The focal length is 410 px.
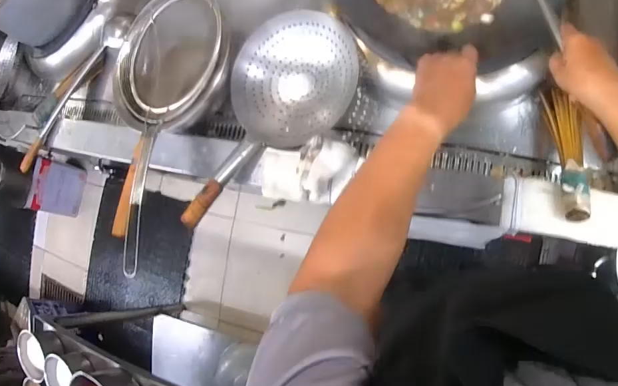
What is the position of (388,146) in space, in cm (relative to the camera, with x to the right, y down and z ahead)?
(8.6, -5.1, 43.9)

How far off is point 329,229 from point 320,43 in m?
0.484

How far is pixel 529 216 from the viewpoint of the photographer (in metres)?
0.601

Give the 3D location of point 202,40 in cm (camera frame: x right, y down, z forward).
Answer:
(-23.3, -29.8, 77.7)

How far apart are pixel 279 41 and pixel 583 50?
58.1cm

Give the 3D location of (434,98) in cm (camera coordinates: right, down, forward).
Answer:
(14.2, -11.1, 44.9)

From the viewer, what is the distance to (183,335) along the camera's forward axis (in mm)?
1388

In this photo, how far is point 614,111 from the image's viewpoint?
12.56 inches

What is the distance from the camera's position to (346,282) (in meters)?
0.361

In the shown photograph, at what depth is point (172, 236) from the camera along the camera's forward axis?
67.12 inches

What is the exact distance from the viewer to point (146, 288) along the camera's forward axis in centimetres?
166.3

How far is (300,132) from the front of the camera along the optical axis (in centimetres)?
75.1

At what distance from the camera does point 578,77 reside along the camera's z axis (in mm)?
354

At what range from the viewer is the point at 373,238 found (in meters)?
0.375

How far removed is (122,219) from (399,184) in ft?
1.758

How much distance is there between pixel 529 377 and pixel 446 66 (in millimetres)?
379
